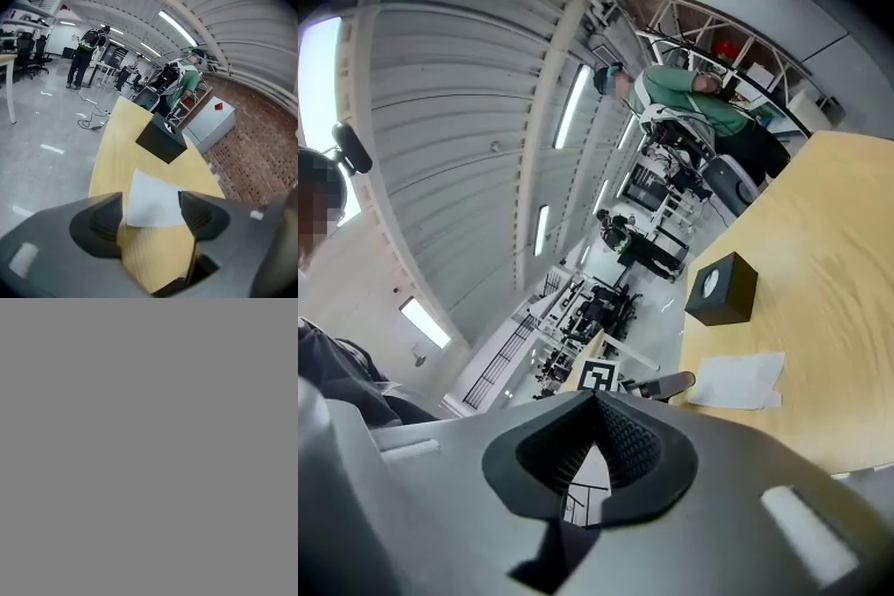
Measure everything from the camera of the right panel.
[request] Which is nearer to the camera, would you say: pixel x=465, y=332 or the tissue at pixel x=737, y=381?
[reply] tissue at pixel x=737, y=381
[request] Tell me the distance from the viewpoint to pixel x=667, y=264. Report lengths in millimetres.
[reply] 2744
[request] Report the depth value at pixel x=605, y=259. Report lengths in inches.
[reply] 179.9
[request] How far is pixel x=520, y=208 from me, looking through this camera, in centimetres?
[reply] 263.9
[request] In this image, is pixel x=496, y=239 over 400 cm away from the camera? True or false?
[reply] false
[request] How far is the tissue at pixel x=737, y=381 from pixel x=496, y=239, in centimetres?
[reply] 324.5
